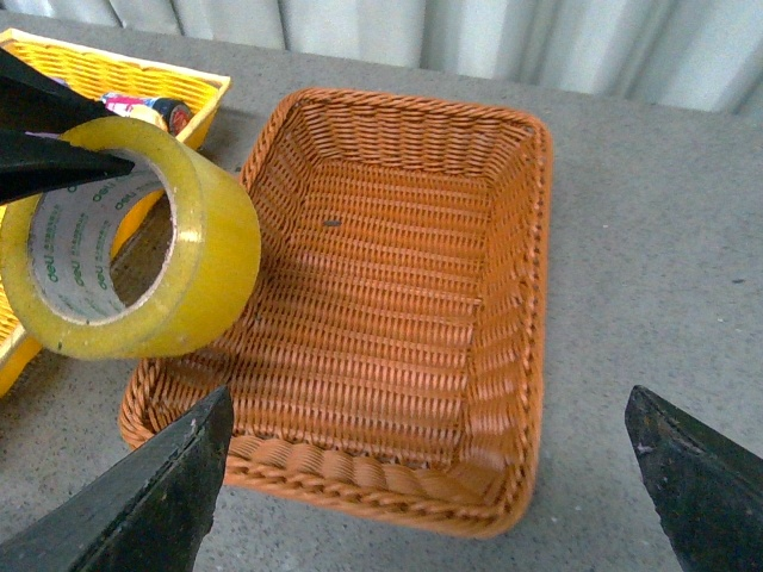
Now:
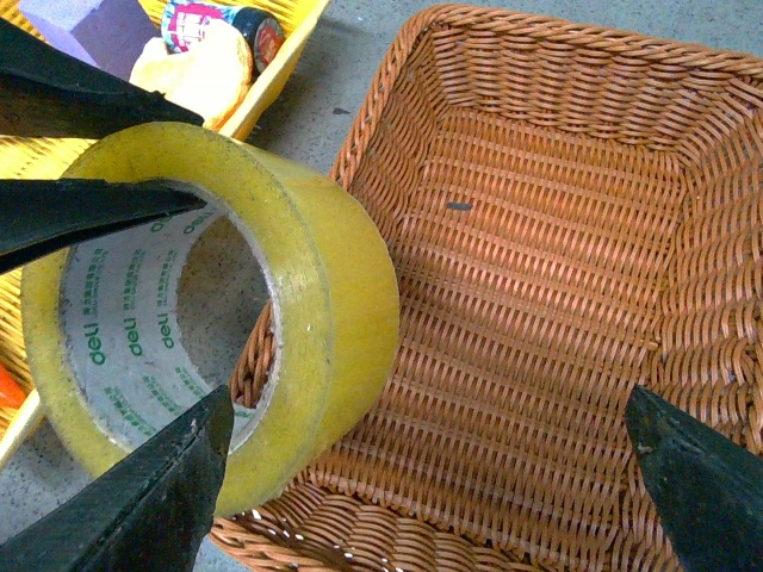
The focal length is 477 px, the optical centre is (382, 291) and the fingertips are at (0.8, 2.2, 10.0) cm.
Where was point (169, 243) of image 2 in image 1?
[105, 214]
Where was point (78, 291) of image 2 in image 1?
[41, 232]
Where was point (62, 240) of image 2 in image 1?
[38, 179]
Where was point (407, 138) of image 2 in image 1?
[288, 179]
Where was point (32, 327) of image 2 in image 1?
[7, 255]
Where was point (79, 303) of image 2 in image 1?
[41, 240]
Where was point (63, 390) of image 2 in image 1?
[29, 293]
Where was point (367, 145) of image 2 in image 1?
[255, 179]
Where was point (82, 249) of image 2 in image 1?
[47, 201]
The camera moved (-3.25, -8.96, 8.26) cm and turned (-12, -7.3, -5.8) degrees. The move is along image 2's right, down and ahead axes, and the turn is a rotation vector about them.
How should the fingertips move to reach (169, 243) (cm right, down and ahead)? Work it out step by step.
Match in image 1: (105, 214)
Lens distortion: small
With the camera's turn undone = (105, 214) rotated by (12, 7.3, 5.8) degrees = (181, 90)
Shift in y = 90 − 243 = -153 px
Pixels from centre = 90 − 291 = -201 px
Depth = (focal length × move down − pixels from centre × move ahead) ÷ shift = (477 × (-8.96) − (-201) × 8.26) ÷ (-153) = (-4273.92 − (-1660.26)) ÷ (-153) = -2613.66 ÷ (-153) = 17.1 cm
Right of the camera = (x − centre x) × depth ÷ focal length = (169 − 382) × 17.1 ÷ 477 = -7.6 cm
Down from the camera = (y − centre y) × depth ÷ focal length = (243 − 291) × 17.1 ÷ 477 = -1.7 cm
Offset = (right, down, depth) − fingertips = (-7.6, -1.7, 17.1) − (0.8, 2.2, 10.0) = (-8.4, -3.9, 7.1) cm
Between the fingers? no
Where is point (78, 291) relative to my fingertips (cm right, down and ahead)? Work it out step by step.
Match in image 1: (41, 232)
Lens distortion: small
With the camera's turn undone = (41, 232) rotated by (12, 7.3, 5.8) degrees = (123, 104)
Shift in y = 104 − 291 = -187 px
Pixels from centre = 104 − 291 = -187 px
Depth = (focal length × move down − pixels from centre × move ahead) ÷ shift = (477 × (-8.96) − (-187) × 8.26) ÷ (-187) = (-4273.92 − (-1544.62)) ÷ (-187) = -2729.3 ÷ (-187) = 14.6 cm
Right of the camera = (x − centre x) × depth ÷ focal length = (78 − 382) × 14.6 ÷ 477 = -9.3 cm
Down from the camera = (y − centre y) × depth ÷ focal length = (291 − 291) × 14.6 ÷ 477 = 0.0 cm
Offset = (right, down, depth) − fingertips = (-9.3, 0.0, 14.6) − (0.8, 2.2, 10.0) = (-10.1, -2.2, 4.6) cm
Between the fingers? no
